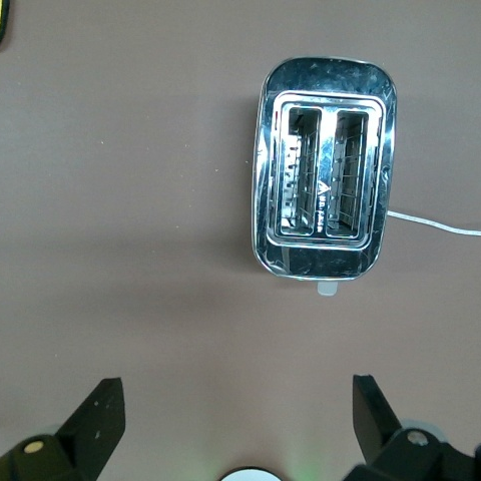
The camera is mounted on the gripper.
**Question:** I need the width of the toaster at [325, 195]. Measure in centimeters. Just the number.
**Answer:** 15.3

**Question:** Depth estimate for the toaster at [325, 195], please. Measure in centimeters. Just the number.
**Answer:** 43.4

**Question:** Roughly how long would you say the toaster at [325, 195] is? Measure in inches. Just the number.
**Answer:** 9.6

